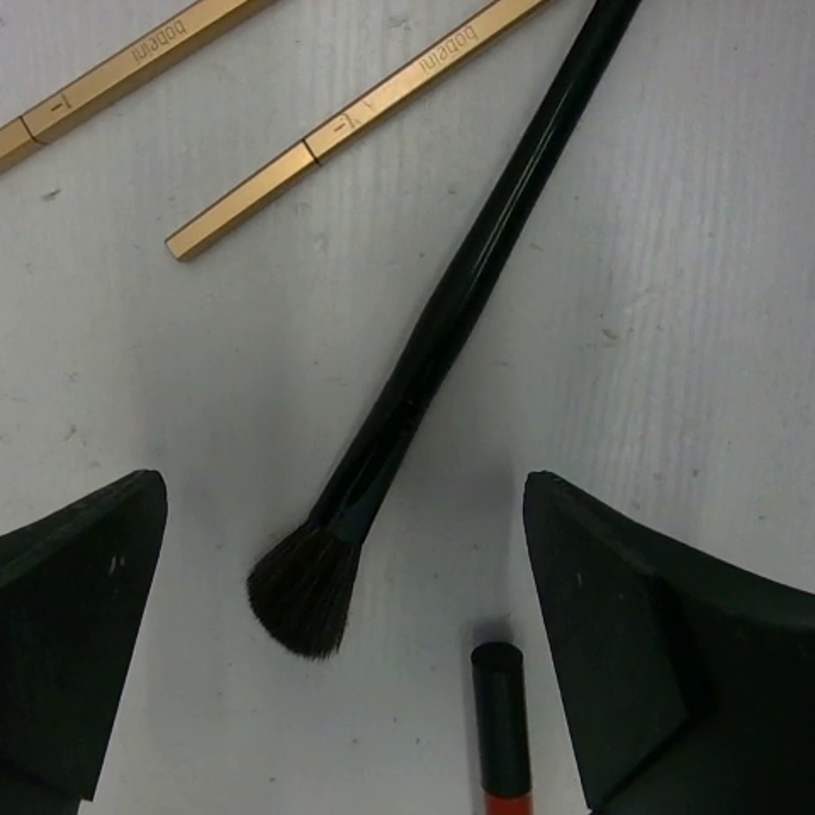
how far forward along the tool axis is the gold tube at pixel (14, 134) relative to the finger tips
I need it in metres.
0.063 metres
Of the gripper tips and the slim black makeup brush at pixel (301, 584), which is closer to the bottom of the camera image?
the slim black makeup brush at pixel (301, 584)
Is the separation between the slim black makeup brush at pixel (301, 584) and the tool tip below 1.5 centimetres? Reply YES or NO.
NO
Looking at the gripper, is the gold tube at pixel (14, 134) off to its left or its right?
left
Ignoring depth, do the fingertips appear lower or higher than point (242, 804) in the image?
higher
